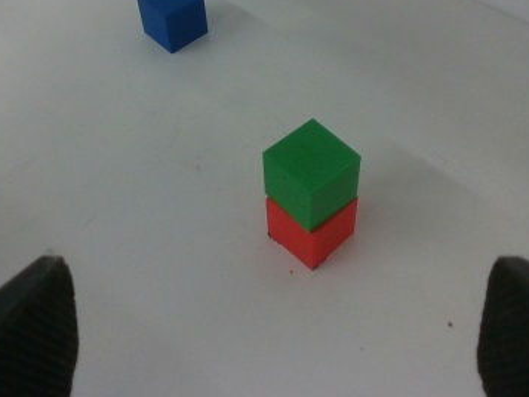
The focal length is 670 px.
- What lateral correction lines the TCP up with the green cube at [311, 172]? (in millimeters)
- Right 40 mm.
- What's the forward offset of the green cube at [311, 172] from the fingertips along the tool axis? (in millimeters)
- 324 mm.
